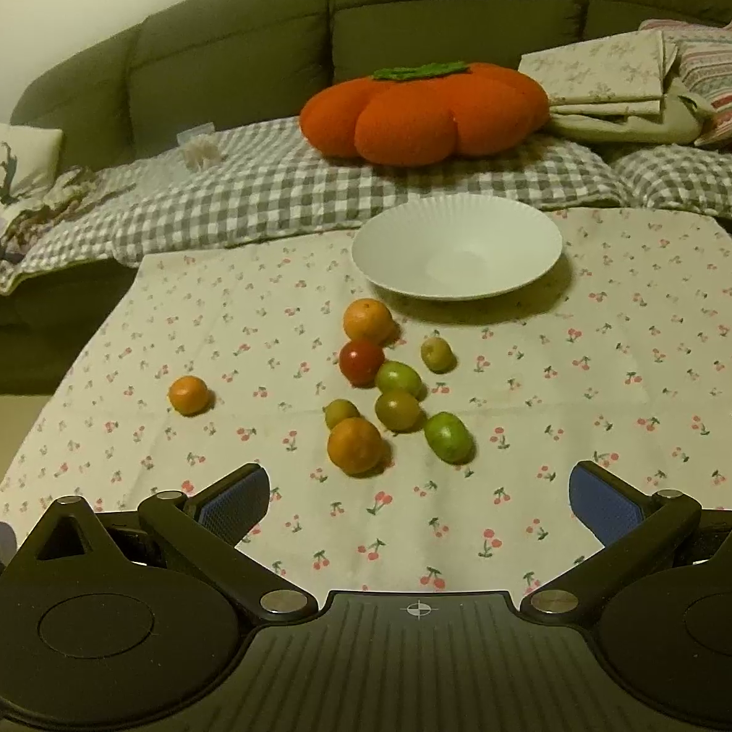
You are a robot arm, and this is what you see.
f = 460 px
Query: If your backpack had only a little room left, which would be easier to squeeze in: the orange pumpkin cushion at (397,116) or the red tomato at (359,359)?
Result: the red tomato
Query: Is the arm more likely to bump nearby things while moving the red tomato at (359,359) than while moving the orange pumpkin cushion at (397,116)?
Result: no
